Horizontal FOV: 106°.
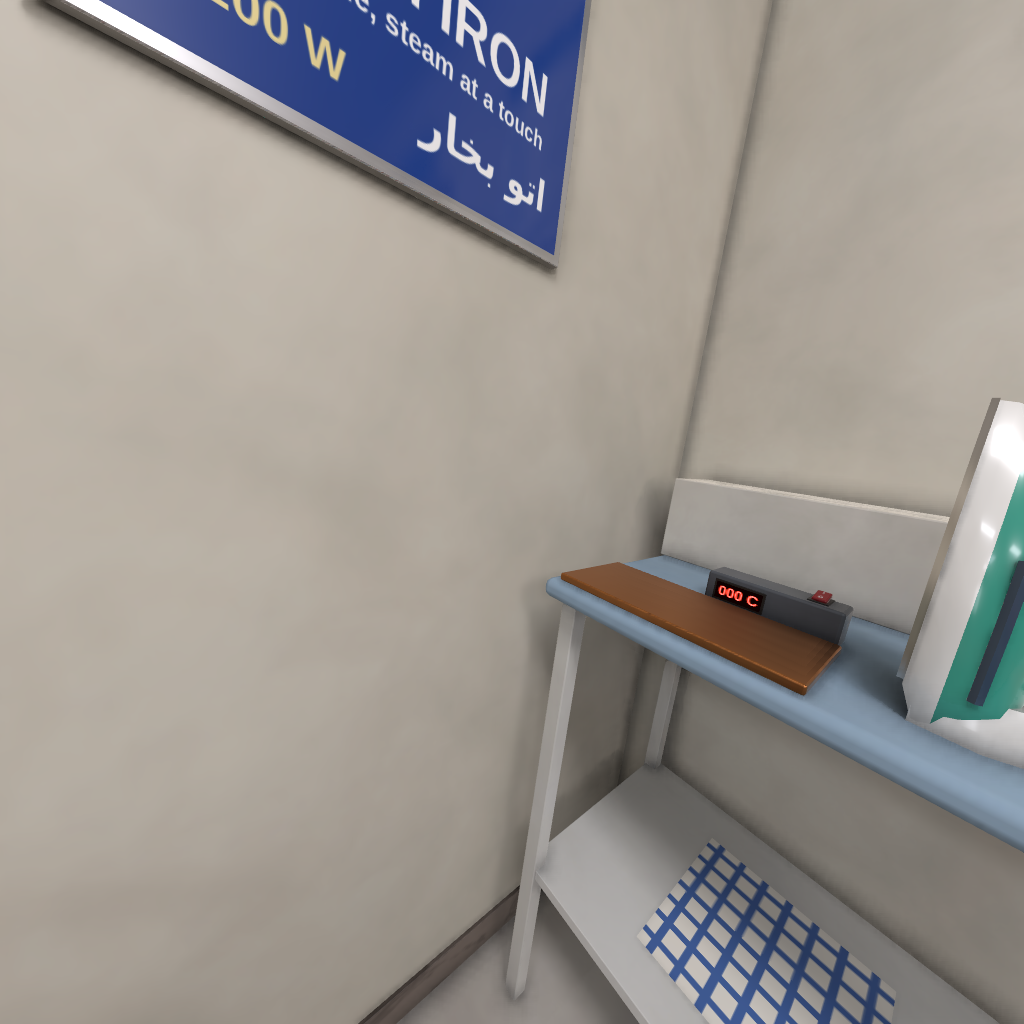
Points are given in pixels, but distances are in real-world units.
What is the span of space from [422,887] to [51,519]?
2.609 ft

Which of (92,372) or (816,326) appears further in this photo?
(816,326)

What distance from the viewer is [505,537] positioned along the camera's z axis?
0.633 metres

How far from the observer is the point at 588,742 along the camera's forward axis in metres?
0.956

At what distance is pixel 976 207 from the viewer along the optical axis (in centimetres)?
58.1

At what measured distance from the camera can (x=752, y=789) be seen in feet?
2.766

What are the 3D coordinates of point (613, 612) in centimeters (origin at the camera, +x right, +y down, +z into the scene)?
(13.5, 13.4, 51.3)

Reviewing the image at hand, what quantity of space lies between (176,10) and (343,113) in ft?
0.393

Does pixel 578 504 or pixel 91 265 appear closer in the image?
pixel 91 265

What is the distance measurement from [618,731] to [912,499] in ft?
2.719

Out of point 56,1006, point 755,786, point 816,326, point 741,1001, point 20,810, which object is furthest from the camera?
point 755,786

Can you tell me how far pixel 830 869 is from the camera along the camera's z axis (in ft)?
2.435

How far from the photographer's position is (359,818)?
0.572 metres

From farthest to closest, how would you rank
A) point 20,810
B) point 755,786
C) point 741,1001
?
point 755,786, point 741,1001, point 20,810

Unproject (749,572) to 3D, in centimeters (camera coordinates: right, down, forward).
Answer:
(42.9, 10.9, 69.8)

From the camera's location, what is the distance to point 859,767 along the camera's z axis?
70.5cm

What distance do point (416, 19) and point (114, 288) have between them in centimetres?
39.4

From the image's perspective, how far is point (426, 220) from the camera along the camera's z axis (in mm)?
447

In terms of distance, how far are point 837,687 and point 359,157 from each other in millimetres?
713

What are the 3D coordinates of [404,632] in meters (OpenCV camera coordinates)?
(-0.153, 0.172, 0.551)

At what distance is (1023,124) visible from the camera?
54.6 centimetres

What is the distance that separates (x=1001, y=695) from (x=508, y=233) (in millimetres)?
673

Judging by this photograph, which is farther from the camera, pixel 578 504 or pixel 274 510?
pixel 578 504
